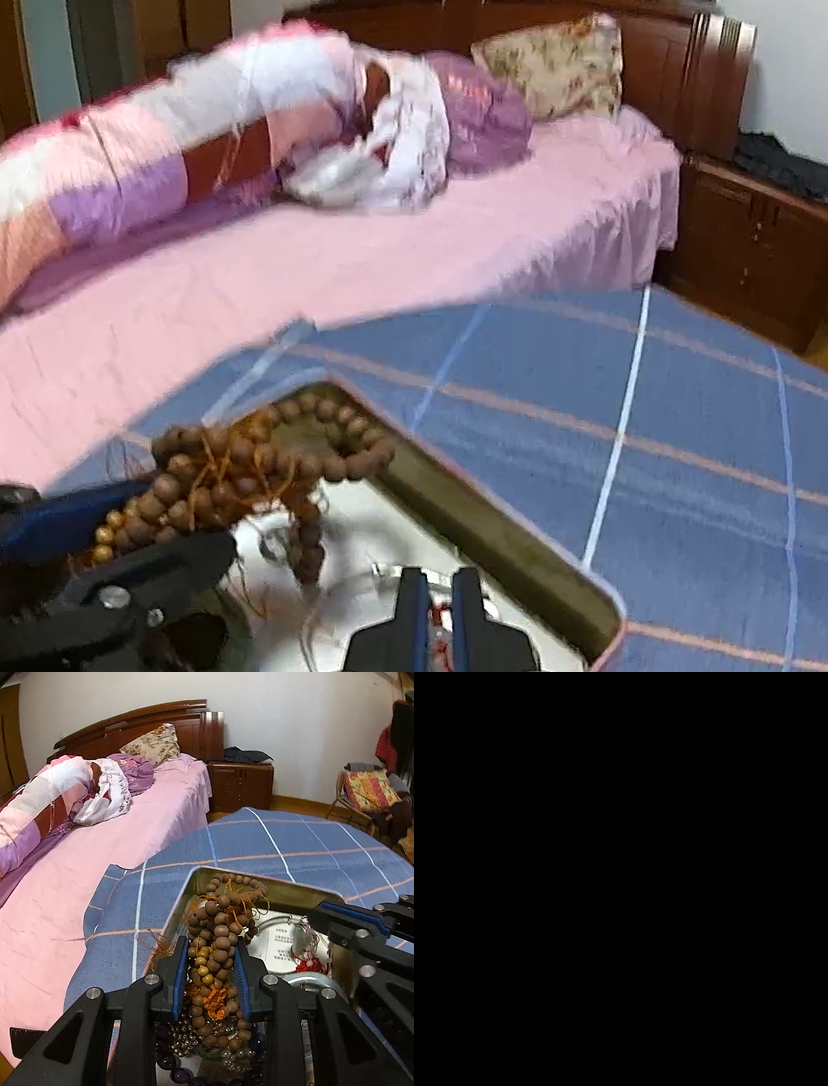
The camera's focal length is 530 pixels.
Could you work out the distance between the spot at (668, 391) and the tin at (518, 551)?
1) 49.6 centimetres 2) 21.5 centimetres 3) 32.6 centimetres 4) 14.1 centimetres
4)
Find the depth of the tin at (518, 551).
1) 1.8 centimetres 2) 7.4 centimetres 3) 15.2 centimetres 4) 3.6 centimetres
3)
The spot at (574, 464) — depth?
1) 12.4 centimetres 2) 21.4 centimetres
2)
